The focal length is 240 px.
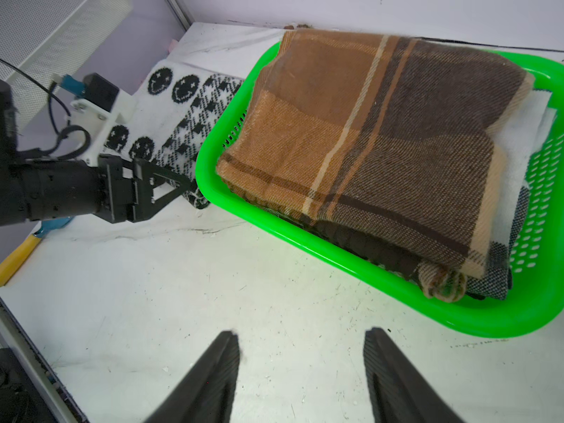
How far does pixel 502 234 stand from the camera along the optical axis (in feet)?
0.615

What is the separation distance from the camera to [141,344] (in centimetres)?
35.3

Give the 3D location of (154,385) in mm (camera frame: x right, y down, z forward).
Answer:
(-165, 212, 325)

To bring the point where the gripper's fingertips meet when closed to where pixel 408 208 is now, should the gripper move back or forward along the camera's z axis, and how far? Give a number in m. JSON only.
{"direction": "forward", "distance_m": 0.097}

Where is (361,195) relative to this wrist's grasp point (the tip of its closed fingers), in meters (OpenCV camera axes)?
(0.065, -0.063, 0.115)

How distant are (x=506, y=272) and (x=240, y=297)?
0.288m

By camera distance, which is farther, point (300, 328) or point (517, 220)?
point (300, 328)

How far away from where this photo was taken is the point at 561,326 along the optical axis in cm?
21.6

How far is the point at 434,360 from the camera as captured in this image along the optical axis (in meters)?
0.240

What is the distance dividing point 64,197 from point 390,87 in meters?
0.360

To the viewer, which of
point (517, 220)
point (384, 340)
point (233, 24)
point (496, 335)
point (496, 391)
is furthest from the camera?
point (233, 24)

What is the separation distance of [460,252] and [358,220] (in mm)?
76

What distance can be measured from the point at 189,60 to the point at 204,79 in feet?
0.620

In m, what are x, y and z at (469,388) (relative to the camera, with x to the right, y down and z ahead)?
(0.187, 0.164, 0.223)

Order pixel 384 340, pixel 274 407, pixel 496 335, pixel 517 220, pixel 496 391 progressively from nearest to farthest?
pixel 384 340, pixel 496 335, pixel 517 220, pixel 496 391, pixel 274 407

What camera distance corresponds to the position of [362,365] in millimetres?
259

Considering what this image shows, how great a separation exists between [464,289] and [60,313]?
571 millimetres

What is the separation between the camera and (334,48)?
273 mm

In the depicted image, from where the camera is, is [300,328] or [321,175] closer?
[321,175]

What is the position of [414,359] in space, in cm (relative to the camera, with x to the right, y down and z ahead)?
(14.2, 14.8, 24.6)

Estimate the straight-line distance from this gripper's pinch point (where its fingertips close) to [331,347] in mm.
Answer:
211

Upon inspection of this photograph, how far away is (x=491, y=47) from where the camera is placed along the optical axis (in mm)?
350

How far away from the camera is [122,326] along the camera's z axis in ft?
1.224

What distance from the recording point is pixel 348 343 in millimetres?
271

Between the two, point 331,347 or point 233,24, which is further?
point 233,24

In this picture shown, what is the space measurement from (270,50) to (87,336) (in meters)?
0.494

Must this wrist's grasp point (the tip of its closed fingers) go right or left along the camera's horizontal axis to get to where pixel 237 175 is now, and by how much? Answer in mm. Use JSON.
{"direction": "left", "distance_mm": 56}
